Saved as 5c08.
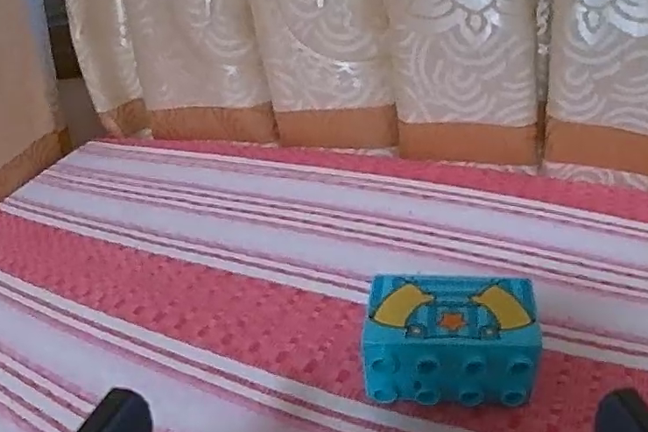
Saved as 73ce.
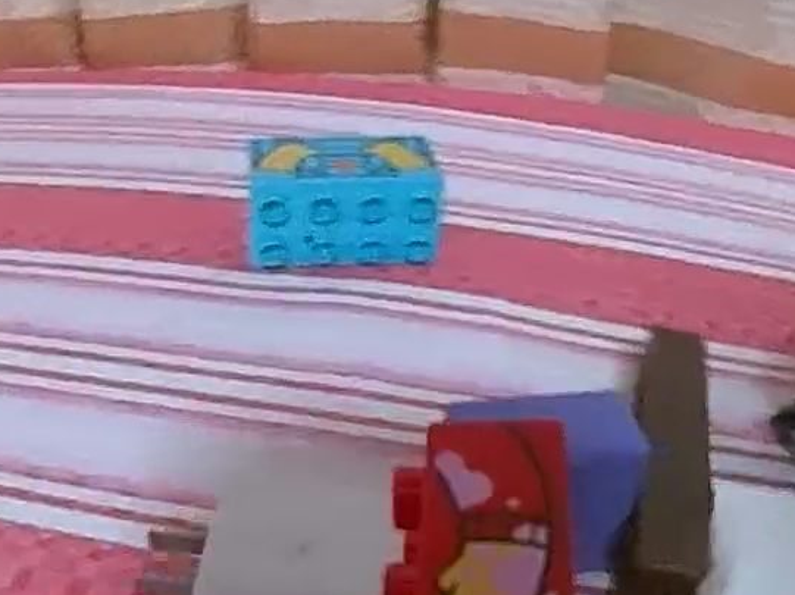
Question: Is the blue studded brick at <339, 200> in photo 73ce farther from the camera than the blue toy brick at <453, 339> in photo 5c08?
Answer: yep

